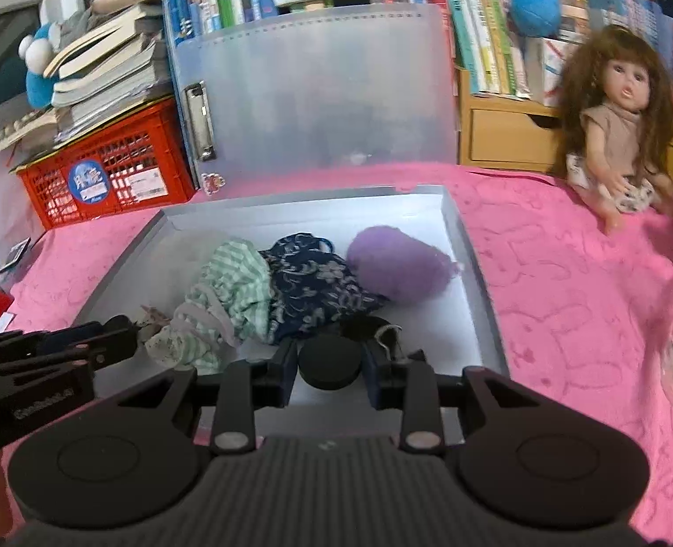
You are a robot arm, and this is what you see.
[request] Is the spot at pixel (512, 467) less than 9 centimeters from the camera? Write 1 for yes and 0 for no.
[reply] 1
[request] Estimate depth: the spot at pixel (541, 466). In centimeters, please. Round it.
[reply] Around 4 centimeters.
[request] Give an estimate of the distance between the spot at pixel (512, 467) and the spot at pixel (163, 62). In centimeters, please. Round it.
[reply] Around 47 centimeters.
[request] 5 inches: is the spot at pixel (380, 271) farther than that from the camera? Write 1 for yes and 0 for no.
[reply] 1
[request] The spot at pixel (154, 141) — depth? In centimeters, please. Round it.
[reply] Around 36 centimeters.
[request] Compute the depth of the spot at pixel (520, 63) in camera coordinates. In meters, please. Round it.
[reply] Around 0.34 meters.
